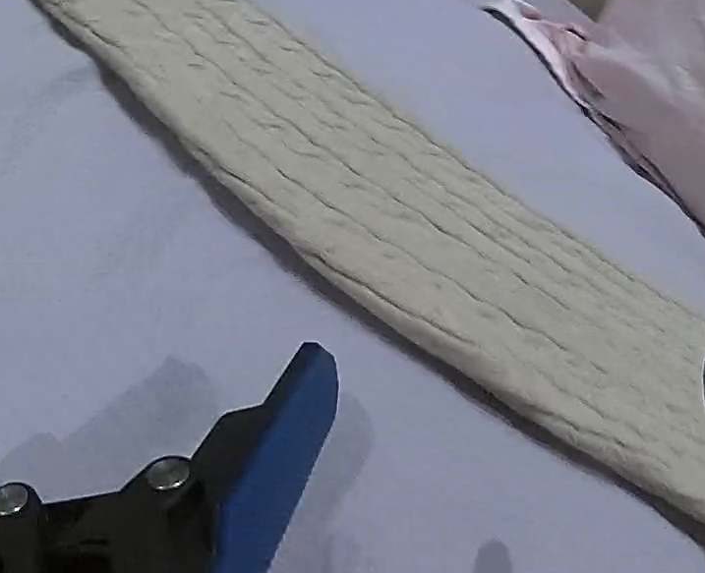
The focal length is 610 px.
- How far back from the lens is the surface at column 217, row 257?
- 0.17 m
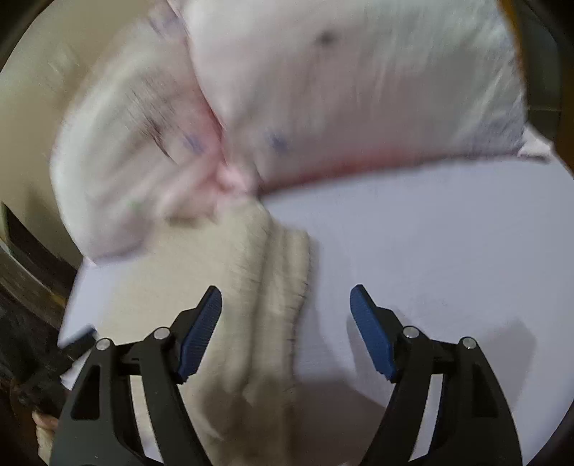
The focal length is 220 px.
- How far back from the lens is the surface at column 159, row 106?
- 0.21 m
